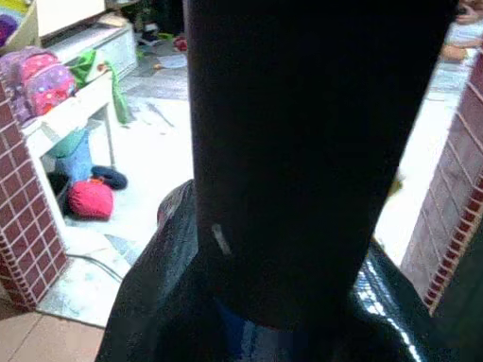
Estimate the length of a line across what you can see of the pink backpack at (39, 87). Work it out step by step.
Actual size ≈ 16.2 cm
Edge pixels: (21, 51), (50, 108)
Size in pixels = √((50 - 21)² + (108 - 51)²) = 64 px
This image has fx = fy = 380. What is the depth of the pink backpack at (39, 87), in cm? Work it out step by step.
Distance from the camera = focal length · actual size / size in pixels = 380 · 16.2 / 64 = 96.2 cm
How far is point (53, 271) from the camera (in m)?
1.05
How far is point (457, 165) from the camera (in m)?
0.59
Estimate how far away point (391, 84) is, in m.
0.05
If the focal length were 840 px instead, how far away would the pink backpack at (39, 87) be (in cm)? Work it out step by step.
Distance from the camera = focal length · actual size / size in pixels = 840 · 16.2 / 64 = 212.6 cm
